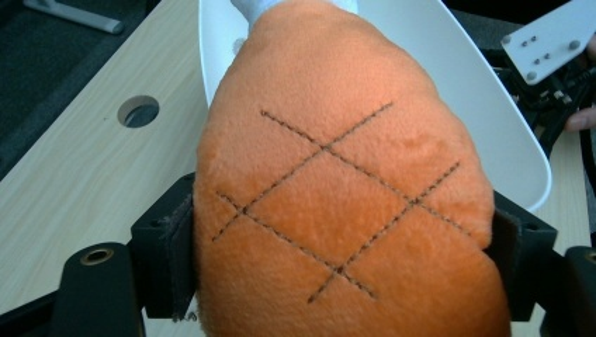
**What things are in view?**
Orange plush toy, white tray, wooden table, black gripper fingers, part of a hand

**How far does the spot at x=329, y=70 lie from the point of view of this shot?**
around 6.6 centimeters

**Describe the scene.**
A black gripper has a stuffed orange toy with dark crisscross stitching between its fingers. Behind it is a white tray on a light wooden table with a round hole in it. Part of a person's hand and some dark equipment are visible at the right edge.

**How do the drumstick seen at x=345, y=195 and the bin seen at x=485, y=98 compare, which is closer to the camera?**
the drumstick

**Where along the depth axis is the spot at x=361, y=79, counting from the camera?**
around 6.5 centimeters

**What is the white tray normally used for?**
Holding or carrying items

**Say the depth of the spot at x=368, y=89.**
around 6.4 centimeters

